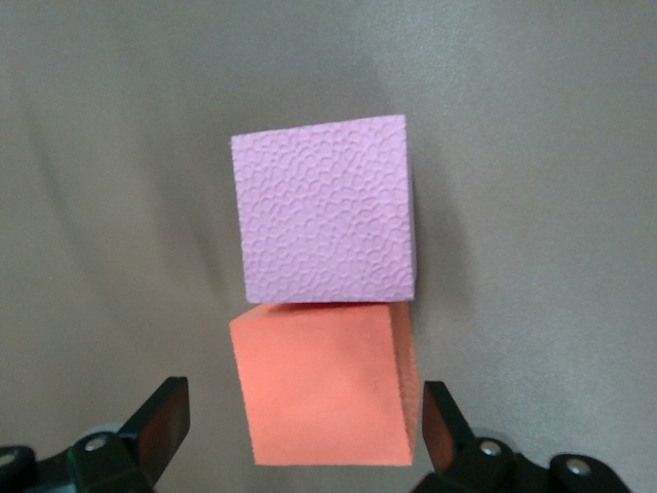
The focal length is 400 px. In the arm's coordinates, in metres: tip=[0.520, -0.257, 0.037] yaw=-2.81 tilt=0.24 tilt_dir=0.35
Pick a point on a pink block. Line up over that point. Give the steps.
Pink block: at (326, 210)
Where the gripper would land: (306, 401)
Error right in the image: about 0.015 m
Error up in the image: about 0.078 m
Image right, in the arm's axes = (cos(yaw), sin(yaw)) = (cos(-2.81), sin(-2.81)) = (-0.946, -0.326)
Image up, in the arm's axes = (-sin(yaw), cos(yaw)) = (0.326, -0.946)
Move = error right * image right + error up * image up = 0.015 * (-0.946, -0.326) + 0.078 * (0.326, -0.946) = (0.011, -0.079) m
New position = tip + move = (0.520, -0.257) + (0.011, -0.079) = (0.531, -0.336) m
Distance to move = sqrt(0.011^2 + (-0.079)^2) = 0.080 m
Lined up to begin with (within 0.02 m)? 0.080 >= 0.02, so no
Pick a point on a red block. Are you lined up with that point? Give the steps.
Red block: at (323, 385)
Where the gripper would land: (306, 401)
Error right in the image: about 0.012 m
Error up in the image: about 0.015 m
Image right, in the arm's axes = (cos(yaw), sin(yaw)) = (cos(-2.81), sin(-2.81)) = (-0.946, -0.326)
Image up, in the arm's axes = (-sin(yaw), cos(yaw)) = (0.326, -0.946)
Move = error right * image right + error up * image up = 0.012 * (-0.946, -0.326) + 0.015 * (0.326, -0.946) = (-0.006, -0.018) m
New position = tip + move = (0.520, -0.257) + (-0.006, -0.018) = (0.514, -0.275) m
Distance to move = sqrt((-0.006)^2 + (-0.018)^2) = 0.019 m
Lined up (within 0.02 m)? 0.019 < 0.02, so yes
